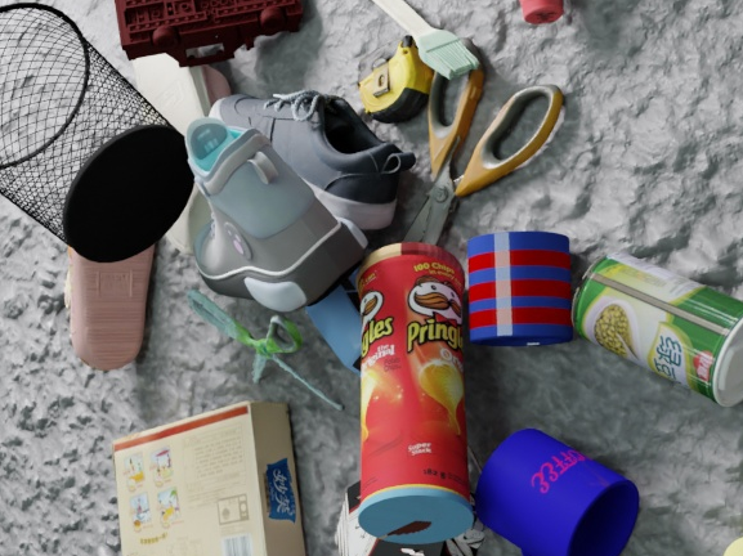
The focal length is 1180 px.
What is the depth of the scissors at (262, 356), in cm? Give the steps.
Opposite edges: (187, 293), (341, 408)
Physical span across the line of sight ≈ 16.8 cm
Apparent span = sqrt((341 - 187)^2 + (408 - 293)^2) = 192 px
Depth = focal length * physical span / apparent span = 1180 * 16.8 / 192 = 103.2 cm
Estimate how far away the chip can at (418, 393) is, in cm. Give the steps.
Opposite edges: (418, 243), (416, 544)
Physical span across the line of sight ≈ 22.5 cm
Apparent span = sqrt((418 - 416)^2 + (544 - 243)^2) = 301 px
Depth = focal length * physical span / apparent span = 1180 * 22.5 / 301 = 88.2 cm
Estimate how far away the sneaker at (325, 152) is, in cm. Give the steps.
Opposite edges: (229, 95), (390, 224)
Physical span across the line of sight ≈ 18.0 cm
Apparent span = sqrt((390 - 229)^2 + (224 - 95)^2) = 206 px
Depth = focal length * physical span / apparent span = 1180 * 18.0 / 206 = 103.1 cm
